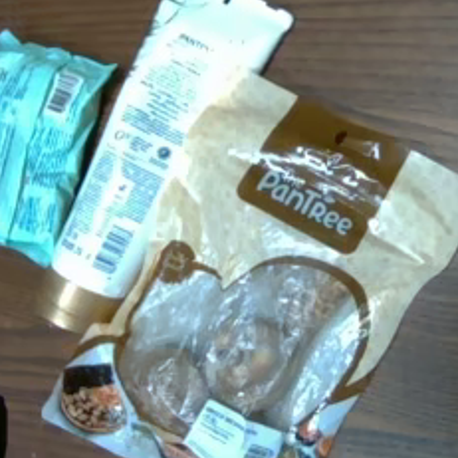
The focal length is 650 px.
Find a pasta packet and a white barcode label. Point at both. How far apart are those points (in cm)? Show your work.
Pasta packet: pixel (312, 219), depth ≈ 33.2 cm
White barcode label: pixel (238, 445), depth ≈ 33.9 cm
Offset across the image ≈ 12.6 cm
Depth offset = 33.9 - 33.2 = 0.7 cm
Total distance = sqrt(offset across the image^2 + depth offset^2) = sqrt(12.6^2 + 0.7^2) = 12.6 cm
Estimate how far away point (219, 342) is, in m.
0.343
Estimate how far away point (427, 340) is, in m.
0.339
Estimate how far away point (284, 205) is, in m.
0.335
